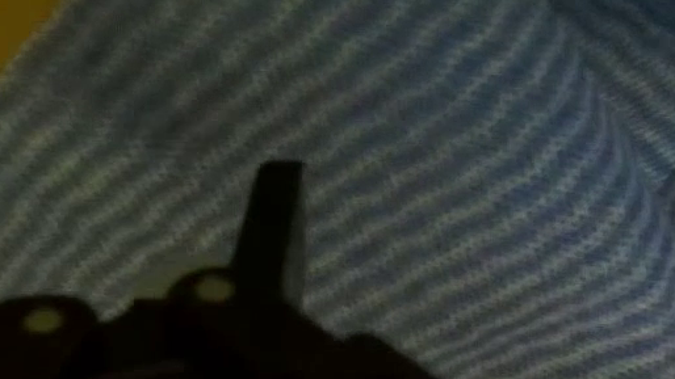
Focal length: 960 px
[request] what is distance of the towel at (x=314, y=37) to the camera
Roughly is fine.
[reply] 16 centimeters
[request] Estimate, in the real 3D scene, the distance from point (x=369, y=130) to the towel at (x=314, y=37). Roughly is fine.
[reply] 2 centimeters
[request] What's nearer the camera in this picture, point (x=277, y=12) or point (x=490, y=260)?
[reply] Point (x=277, y=12)
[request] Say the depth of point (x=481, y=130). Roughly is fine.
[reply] 17 centimeters
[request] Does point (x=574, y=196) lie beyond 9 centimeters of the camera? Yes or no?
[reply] Yes
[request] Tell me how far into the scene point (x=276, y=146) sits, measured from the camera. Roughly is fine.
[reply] 17 centimeters
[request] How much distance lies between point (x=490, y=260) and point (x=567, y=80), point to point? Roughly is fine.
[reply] 4 centimeters
